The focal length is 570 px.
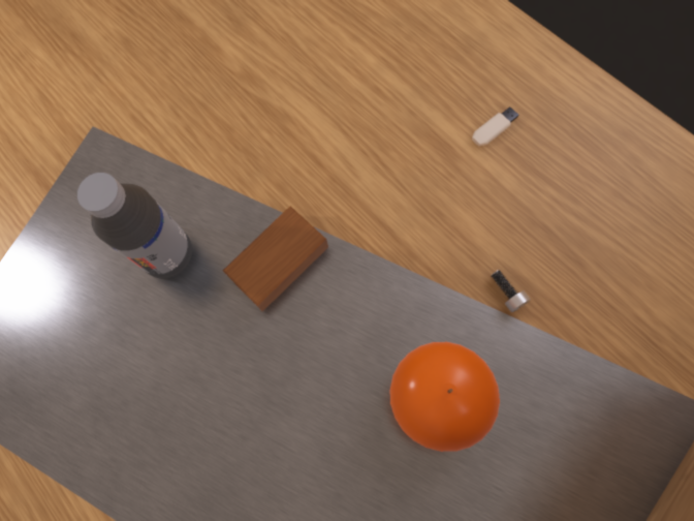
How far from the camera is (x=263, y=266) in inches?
19.27

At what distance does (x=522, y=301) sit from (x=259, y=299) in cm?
21.7

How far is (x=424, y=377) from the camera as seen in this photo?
1.341 ft

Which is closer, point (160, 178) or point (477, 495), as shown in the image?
point (477, 495)

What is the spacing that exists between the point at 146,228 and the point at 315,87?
24.0 cm

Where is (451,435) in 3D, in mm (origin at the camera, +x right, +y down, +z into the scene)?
(73, 122, 403)

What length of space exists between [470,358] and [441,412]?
0.047 meters

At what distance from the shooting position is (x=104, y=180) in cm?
39.6

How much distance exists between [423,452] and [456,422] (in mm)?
75

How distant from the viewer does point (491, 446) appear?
0.460 meters

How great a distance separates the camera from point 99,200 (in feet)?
1.285

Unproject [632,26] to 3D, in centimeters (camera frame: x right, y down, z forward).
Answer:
(64.0, -52.6, 132.7)

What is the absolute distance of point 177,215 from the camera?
1.757 ft

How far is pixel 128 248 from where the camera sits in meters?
0.435

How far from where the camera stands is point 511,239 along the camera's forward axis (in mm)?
511

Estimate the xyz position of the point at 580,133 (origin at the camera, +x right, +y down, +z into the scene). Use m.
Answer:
(0.214, -0.116, 0.538)

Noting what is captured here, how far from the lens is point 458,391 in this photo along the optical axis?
402 mm

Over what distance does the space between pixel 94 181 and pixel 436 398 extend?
0.941 feet

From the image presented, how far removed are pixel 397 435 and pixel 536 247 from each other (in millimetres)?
202
